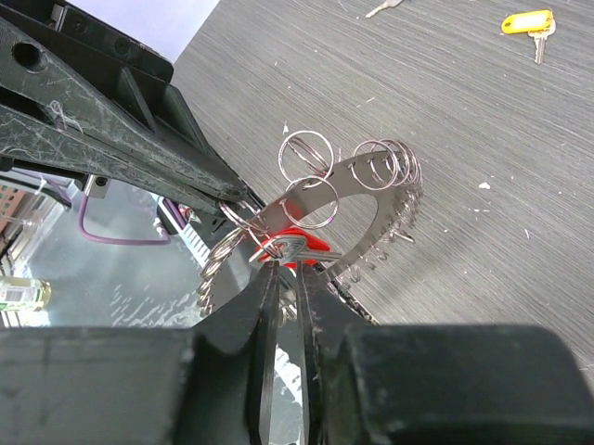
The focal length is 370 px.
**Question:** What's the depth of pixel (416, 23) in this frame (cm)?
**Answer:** Estimated at 47.4 centimetres.

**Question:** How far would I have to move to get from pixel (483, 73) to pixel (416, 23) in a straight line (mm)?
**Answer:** My estimate is 120 millimetres.

